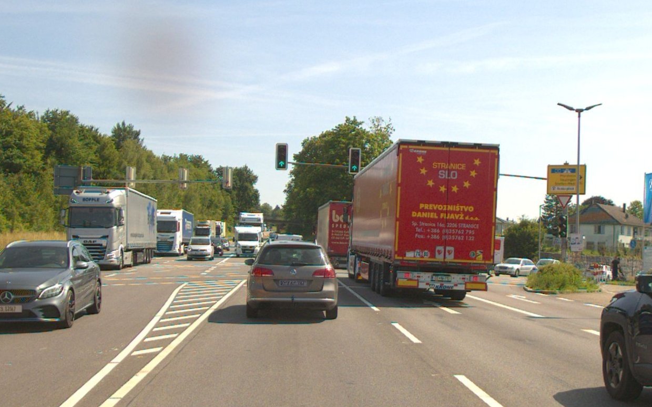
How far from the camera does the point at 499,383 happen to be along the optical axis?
914cm

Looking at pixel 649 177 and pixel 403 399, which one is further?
pixel 649 177

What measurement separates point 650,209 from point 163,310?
53384 mm

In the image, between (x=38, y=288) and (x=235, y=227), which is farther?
(x=235, y=227)

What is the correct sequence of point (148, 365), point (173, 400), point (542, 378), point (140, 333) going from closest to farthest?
point (173, 400)
point (542, 378)
point (148, 365)
point (140, 333)

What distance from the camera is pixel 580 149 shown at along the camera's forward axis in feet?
141

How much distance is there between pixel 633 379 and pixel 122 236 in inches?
1428

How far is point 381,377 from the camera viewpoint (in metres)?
9.50

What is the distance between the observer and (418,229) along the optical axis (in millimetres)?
21129

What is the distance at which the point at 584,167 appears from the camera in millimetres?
44855

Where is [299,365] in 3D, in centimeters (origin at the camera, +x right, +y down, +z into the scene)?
(-32, 188, 1027)

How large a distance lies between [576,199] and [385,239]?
22.0m

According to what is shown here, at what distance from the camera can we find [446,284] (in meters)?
21.3

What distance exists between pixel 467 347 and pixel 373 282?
48.2 feet

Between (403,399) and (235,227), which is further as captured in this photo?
(235,227)

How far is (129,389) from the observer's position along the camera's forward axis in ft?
28.0

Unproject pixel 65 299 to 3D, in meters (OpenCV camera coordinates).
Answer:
(-4.57, 1.61, 14.81)

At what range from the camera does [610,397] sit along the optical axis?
8.52 m

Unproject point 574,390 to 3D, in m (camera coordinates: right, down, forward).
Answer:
(2.63, 1.89, 8.96)

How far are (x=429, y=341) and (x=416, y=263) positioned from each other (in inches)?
326

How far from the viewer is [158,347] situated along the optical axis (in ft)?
38.4

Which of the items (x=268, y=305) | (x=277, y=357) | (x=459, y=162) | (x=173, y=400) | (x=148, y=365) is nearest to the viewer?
(x=173, y=400)

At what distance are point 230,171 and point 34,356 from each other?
4477cm
